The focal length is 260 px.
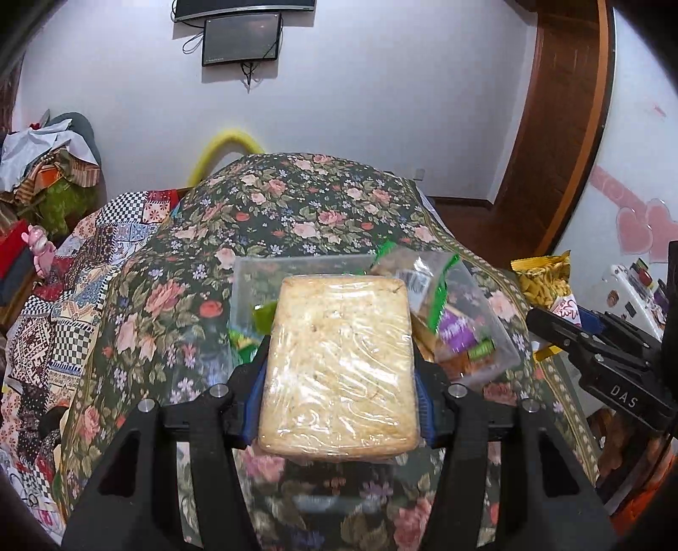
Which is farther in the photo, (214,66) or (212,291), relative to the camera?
(214,66)

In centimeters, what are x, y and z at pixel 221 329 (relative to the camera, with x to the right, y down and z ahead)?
(-13.0, 6.1, 26.0)

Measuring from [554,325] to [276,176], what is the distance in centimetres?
62.1

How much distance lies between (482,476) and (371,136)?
1.698m

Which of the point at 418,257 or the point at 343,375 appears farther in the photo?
the point at 418,257

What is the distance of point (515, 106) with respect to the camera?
4.772ft

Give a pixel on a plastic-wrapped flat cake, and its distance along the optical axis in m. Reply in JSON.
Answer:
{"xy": [339, 360], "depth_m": 0.089}

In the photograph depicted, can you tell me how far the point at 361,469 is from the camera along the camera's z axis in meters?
0.178

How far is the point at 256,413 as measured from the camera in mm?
74

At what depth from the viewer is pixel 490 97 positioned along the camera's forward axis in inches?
54.56

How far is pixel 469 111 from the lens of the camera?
1453mm

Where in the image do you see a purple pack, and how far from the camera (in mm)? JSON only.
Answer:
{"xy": [456, 335], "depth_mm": 187}

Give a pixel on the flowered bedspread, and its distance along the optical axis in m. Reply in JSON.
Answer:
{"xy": [297, 212], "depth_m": 0.539}

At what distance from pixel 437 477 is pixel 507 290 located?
297 millimetres

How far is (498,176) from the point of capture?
188.4 centimetres

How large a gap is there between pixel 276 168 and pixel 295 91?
89.7cm

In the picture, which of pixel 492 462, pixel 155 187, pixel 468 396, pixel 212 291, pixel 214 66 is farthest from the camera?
pixel 155 187

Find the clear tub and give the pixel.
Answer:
(504,339)

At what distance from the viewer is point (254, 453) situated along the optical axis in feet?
0.588

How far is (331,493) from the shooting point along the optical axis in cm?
15.8

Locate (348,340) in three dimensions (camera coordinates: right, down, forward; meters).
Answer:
(0.003, 0.024, 0.093)
